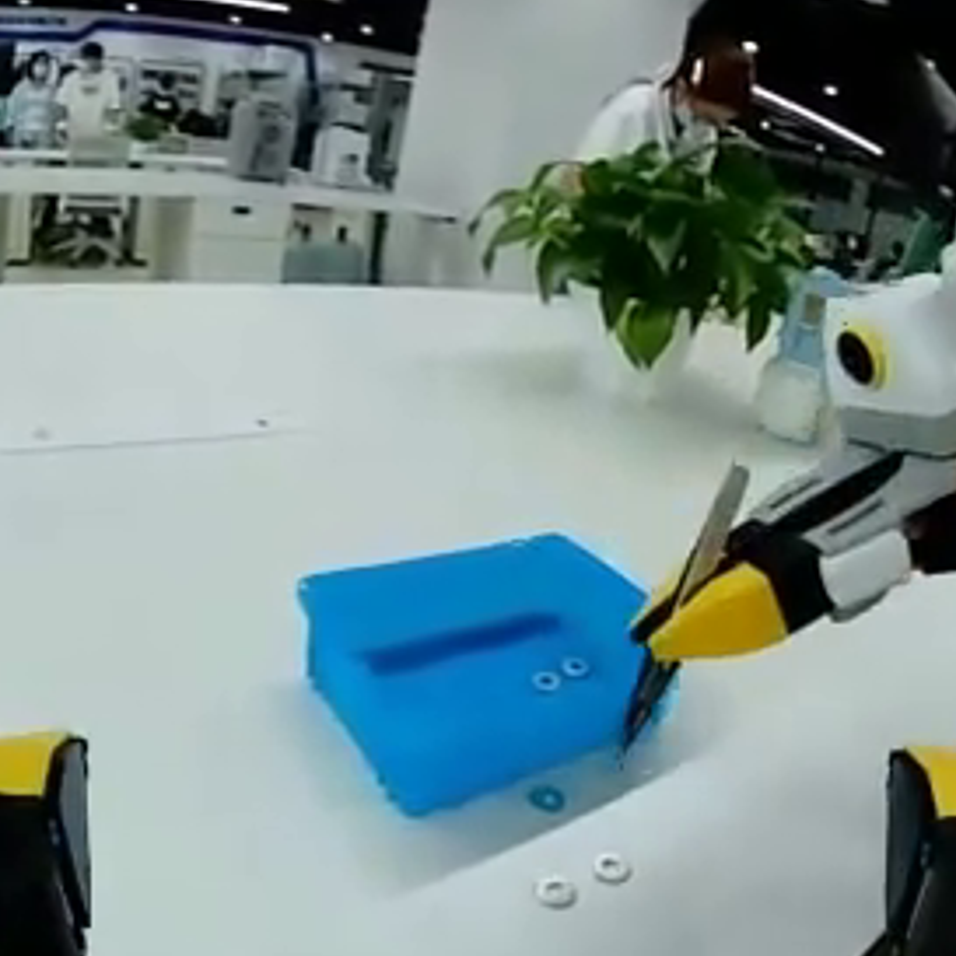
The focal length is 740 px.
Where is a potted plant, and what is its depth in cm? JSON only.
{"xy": [684, 236], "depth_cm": 76.1}
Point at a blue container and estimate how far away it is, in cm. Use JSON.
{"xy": [474, 667], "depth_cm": 36.9}
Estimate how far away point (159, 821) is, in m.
0.234
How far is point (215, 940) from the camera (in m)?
0.190
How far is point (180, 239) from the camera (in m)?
2.631
